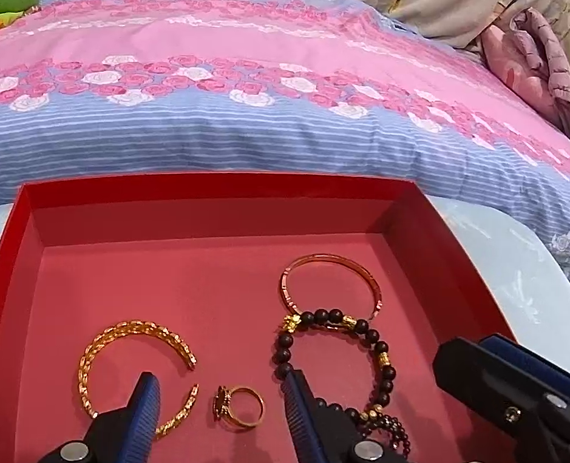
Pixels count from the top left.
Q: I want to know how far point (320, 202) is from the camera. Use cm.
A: 23.0 cm
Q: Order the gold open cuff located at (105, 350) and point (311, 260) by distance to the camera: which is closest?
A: the gold open cuff located at (105, 350)
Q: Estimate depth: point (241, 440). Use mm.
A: 142 mm
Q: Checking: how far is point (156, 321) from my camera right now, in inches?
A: 6.9 in
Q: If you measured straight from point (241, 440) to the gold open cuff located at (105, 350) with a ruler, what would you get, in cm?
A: 7.8 cm
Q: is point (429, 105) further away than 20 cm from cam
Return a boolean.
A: true
